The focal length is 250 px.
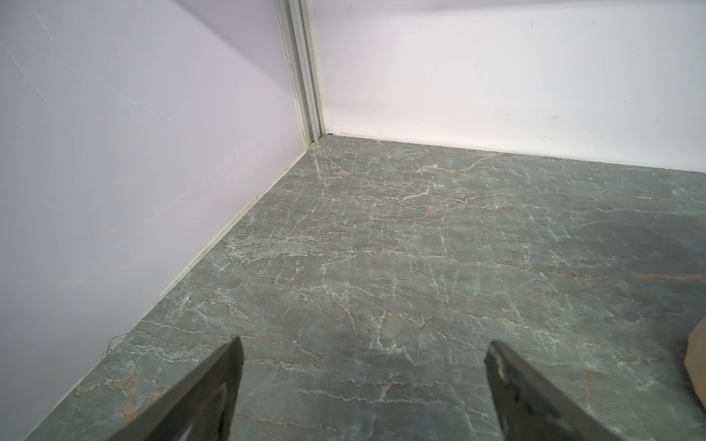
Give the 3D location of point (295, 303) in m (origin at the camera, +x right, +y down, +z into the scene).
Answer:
(-0.056, 0.073, 0.223)

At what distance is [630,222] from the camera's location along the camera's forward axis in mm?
260

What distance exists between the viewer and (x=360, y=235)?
277mm

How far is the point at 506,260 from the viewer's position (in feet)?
0.781

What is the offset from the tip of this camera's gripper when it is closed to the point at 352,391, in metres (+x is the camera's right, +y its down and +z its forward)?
(-0.003, 0.061, 0.077)

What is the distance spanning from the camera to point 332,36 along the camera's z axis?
407mm

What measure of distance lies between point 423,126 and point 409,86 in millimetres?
68

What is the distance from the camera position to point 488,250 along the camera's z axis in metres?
0.249

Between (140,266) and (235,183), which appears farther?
(235,183)

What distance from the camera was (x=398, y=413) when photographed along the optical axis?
0.160 meters

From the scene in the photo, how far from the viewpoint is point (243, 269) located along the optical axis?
0.255m

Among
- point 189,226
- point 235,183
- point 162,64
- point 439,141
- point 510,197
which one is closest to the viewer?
point 162,64

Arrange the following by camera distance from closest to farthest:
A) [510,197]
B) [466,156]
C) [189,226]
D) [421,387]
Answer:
[421,387] < [189,226] < [510,197] < [466,156]

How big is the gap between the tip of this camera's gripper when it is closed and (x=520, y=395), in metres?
0.053

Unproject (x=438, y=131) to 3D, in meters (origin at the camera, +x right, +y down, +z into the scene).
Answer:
(0.142, -0.140, 0.434)

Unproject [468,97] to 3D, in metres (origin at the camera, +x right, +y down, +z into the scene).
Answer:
(0.173, -0.174, 0.389)

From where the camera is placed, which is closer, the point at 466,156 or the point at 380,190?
the point at 380,190

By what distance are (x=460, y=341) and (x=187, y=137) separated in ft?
1.065

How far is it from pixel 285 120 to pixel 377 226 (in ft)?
0.830

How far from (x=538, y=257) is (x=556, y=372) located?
0.100m

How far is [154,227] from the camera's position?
0.820ft

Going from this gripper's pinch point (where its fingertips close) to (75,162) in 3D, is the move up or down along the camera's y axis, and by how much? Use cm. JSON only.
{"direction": "up", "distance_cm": 9.0}

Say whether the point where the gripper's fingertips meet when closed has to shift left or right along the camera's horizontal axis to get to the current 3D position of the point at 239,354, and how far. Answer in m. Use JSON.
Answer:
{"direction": "left", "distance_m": 0.042}

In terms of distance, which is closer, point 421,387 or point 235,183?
point 421,387

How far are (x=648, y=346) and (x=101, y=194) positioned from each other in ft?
1.434

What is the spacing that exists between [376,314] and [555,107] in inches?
14.97

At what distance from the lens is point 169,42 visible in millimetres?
245
